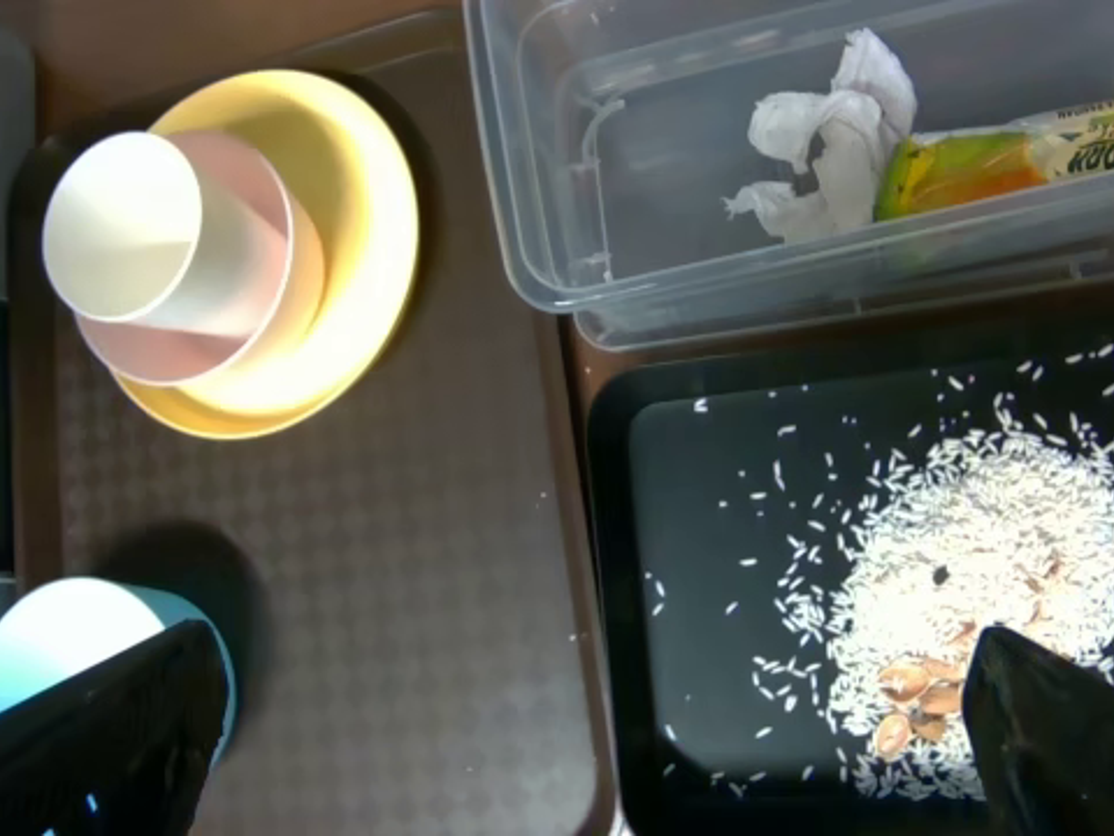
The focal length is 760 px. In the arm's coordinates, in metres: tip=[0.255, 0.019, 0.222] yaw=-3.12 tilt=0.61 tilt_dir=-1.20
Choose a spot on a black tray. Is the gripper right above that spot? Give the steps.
Black tray: pixel (709, 512)
Spot straight below the gripper: (714, 576)
Error right in the picture ≈ -0.001 m
Error up in the picture ≈ 0.026 m
Picture right, in the arm's axes = (cos(yaw), sin(yaw)) = (cos(-3.12), sin(-3.12)) = (-1.000, -0.022)
Picture up, in the arm's axes = (-sin(yaw), cos(yaw)) = (0.022, -1.000)
Move = error right × picture right + error up × picture up = -0.001 × (-1.000, -0.022) + 0.026 × (0.022, -1.000) = (0.002, -0.026) m
Target = tip + move = (0.255, 0.019) + (0.002, -0.026) = (0.257, -0.007) m
Distance to move = √(0.002² + (-0.026)²) = 0.026 m
Lined up (within 0.02 m)? 0.026 ≥ 0.02, so no
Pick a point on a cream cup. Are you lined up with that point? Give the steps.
Cream cup: pixel (163, 233)
Spot straight below the gripper: (714, 576)
Error right in the picture ≈ -0.206 m
Error up in the picture ≈ 0.132 m
Picture right, in the arm's axes = (cos(yaw), sin(yaw)) = (cos(-3.12), sin(-3.12)) = (-1.000, -0.022)
Picture up, in the arm's axes = (-sin(yaw), cos(yaw)) = (0.022, -1.000)
Move = error right × picture right + error up × picture up = -0.206 × (-1.000, -0.022) + 0.132 × (0.022, -1.000) = (0.209, -0.127) m
Target = tip + move = (0.255, 0.019) + (0.209, -0.127) = (0.464, -0.108) m
Distance to move = √(0.209² + (-0.127)²) = 0.245 m
Lined up (within 0.02 m)? 0.245 ≥ 0.02, so no
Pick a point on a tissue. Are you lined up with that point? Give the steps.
Tissue: pixel (832, 138)
Spot straight below the gripper: (714, 576)
Error right in the picture ≈ 0.051 m
Error up in the picture ≈ 0.168 m
Picture right, in the arm's axes = (cos(yaw), sin(yaw)) = (cos(-3.12), sin(-3.12)) = (-1.000, -0.022)
Picture up, in the arm's axes = (-sin(yaw), cos(yaw)) = (0.022, -1.000)
Move = error right × picture right + error up × picture up = 0.051 × (-1.000, -0.022) + 0.168 × (0.022, -1.000) = (-0.047, -0.169) m
Target = tip + move = (0.255, 0.019) + (-0.047, -0.169) = (0.208, -0.150) m
Distance to move = √((-0.047)² + (-0.169)²) = 0.175 m
Lined up (within 0.02 m)? 0.175 ≥ 0.02, so no
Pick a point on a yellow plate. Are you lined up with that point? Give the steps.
Yellow plate: pixel (349, 305)
Spot straight below the gripper: (714, 576)
Error right in the picture ≈ -0.171 m
Error up in the picture ≈ 0.125 m
Picture right, in the arm's axes = (cos(yaw), sin(yaw)) = (cos(-3.12), sin(-3.12)) = (-1.000, -0.022)
Picture up, in the arm's axes = (-sin(yaw), cos(yaw)) = (0.022, -1.000)
Move = error right × picture right + error up × picture up = -0.171 × (-1.000, -0.022) + 0.125 × (0.022, -1.000) = (0.174, -0.121) m
Target = tip + move = (0.255, 0.019) + (0.174, -0.121) = (0.429, -0.102) m
Distance to move = √(0.174² + (-0.121)²) = 0.212 m
Lined up (within 0.02 m)? 0.212 ≥ 0.02, so no
